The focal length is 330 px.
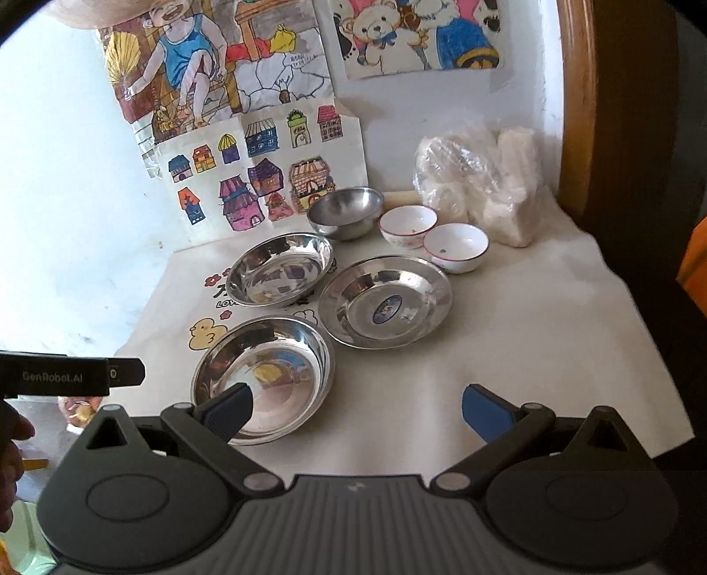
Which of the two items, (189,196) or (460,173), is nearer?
(460,173)

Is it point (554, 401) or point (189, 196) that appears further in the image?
point (189, 196)

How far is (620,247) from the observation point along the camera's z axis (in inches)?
18.77

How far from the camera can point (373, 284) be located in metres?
0.44

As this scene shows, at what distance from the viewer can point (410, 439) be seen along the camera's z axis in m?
0.28

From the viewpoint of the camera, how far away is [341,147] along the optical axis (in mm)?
523

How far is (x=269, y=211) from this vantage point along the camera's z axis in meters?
0.60

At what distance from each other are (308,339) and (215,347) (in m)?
0.12

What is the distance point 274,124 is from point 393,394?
46.6 cm

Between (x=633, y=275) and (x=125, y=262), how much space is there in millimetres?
1184

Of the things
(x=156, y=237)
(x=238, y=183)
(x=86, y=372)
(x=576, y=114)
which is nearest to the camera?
(x=86, y=372)

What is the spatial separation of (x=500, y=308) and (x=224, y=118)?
0.53 meters

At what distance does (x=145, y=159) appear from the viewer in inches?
19.41

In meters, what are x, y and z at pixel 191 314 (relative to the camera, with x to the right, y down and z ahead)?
(-0.271, 0.013, 0.486)

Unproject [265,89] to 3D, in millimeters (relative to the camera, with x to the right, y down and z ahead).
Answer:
(-151, -358, 438)

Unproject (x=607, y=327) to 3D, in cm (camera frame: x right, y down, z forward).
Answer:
(30.0, 2.5, 30.7)

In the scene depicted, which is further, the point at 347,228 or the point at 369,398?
the point at 347,228

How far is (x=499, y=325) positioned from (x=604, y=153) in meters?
0.35

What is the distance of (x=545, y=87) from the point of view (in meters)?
0.42

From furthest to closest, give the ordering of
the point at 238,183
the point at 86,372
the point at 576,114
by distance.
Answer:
the point at 238,183 > the point at 576,114 > the point at 86,372

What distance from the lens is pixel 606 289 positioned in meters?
0.34

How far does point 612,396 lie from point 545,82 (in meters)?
0.53

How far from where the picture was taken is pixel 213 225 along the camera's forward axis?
0.61 metres
